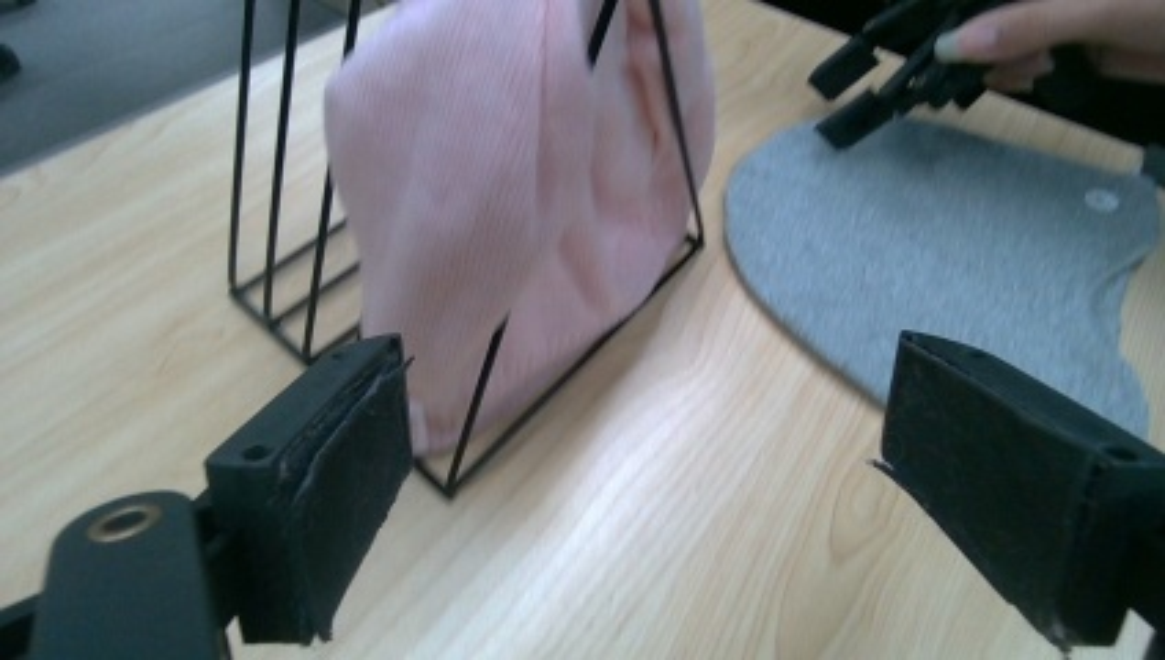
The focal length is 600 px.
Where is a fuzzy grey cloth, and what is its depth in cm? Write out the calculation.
Location: (941, 232)
Edges: (729, 240), (1124, 291)
Size in the image = sqrt((1124 - 729)^2 + (291 - 240)^2) = 398 px
True size: about 22.1 cm
Distance = focal length * true size / size in the image = 600 * 22.1 / 398 = 33.3 cm
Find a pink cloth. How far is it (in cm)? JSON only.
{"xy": [504, 152], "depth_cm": 13.7}
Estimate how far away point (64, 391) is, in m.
0.262
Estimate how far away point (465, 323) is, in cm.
17.7
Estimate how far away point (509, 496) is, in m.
0.245
